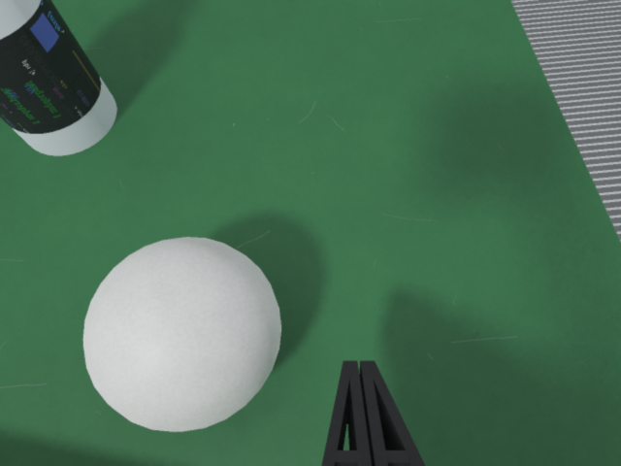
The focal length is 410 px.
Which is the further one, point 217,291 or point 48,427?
point 48,427

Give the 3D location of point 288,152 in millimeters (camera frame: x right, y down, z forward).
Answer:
(-9, -35, 179)

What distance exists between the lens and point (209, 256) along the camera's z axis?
108 mm

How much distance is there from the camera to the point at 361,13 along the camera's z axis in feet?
0.707

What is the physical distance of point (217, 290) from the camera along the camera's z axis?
0.101 meters

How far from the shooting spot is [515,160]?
0.569 feet

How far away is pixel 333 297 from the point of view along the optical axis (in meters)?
0.151

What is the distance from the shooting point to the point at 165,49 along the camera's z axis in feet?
0.684

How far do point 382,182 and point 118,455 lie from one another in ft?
0.445

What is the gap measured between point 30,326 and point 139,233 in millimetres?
50

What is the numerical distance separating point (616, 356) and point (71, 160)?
0.738 feet

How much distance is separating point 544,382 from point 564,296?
0.032 metres

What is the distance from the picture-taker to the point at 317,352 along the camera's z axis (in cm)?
14.3

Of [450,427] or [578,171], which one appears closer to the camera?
[450,427]

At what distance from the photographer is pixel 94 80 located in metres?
0.173

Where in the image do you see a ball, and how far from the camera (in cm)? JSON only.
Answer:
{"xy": [181, 334], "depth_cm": 9.4}

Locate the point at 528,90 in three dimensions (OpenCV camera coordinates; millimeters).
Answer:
(100, -66, 190)

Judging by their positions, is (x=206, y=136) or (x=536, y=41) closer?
(x=206, y=136)
